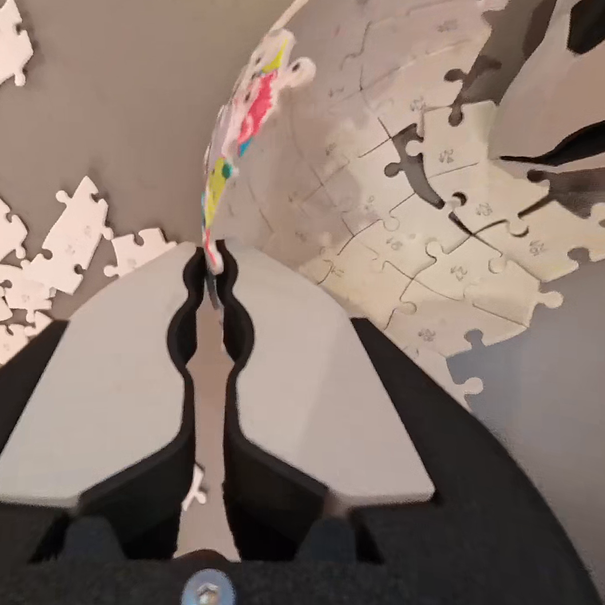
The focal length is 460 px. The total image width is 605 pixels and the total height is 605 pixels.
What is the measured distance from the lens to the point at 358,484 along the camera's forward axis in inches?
2.69

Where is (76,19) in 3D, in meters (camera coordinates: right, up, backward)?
(-0.098, 0.123, -0.179)

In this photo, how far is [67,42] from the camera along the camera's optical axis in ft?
0.598

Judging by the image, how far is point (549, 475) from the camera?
0.223 m

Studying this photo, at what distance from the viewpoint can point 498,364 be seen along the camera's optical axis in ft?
0.689

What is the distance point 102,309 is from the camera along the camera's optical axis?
9.1 centimetres

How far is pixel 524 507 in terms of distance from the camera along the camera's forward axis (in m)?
0.070

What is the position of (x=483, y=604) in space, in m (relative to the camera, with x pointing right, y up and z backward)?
(0.019, -0.034, -0.059)

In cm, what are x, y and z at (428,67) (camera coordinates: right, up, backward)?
(3.9, 7.8, -15.8)

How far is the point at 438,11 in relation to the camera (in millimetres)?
135

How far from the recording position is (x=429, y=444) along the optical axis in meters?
0.076

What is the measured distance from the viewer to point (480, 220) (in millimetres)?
185
